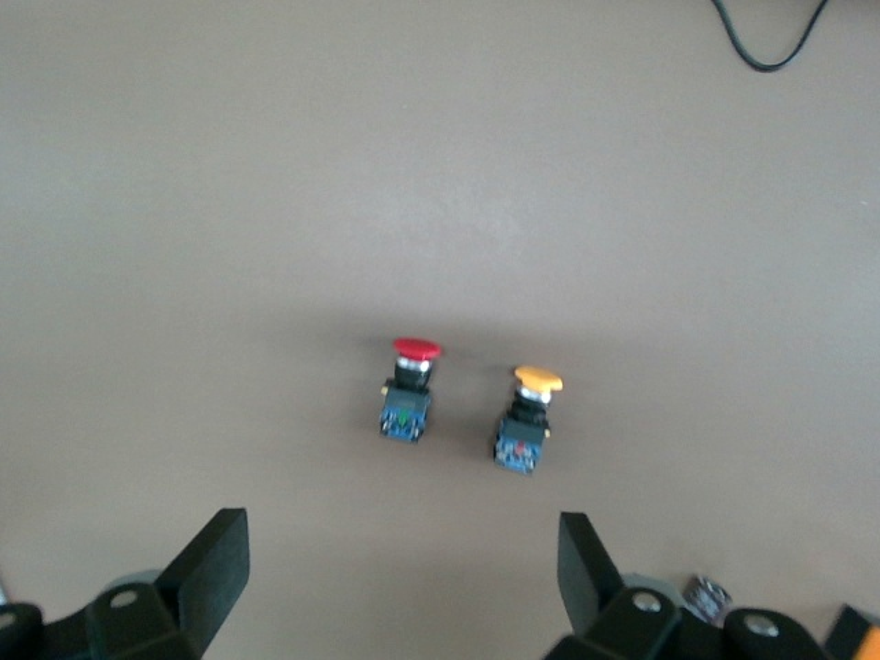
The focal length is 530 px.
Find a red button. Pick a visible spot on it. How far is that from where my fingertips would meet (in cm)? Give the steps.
Where the fingertips would meet: pixel (408, 525), depth ≈ 16.4 cm
Red button: pixel (414, 349), depth ≈ 41.8 cm
Forward = object depth - fingertip depth = 41.8 - 16.4 = 25.4 cm
Right of the fingertips ≈ -1.2 cm
Down from the fingertips ≈ -4.6 cm
Straight-line distance = √(forward² + right² + down²) = √(25.4² + (-1.2)² + (-4.6)²) = 25.8 cm
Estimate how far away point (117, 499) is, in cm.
46.7
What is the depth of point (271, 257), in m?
0.437
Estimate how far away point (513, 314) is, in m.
0.437
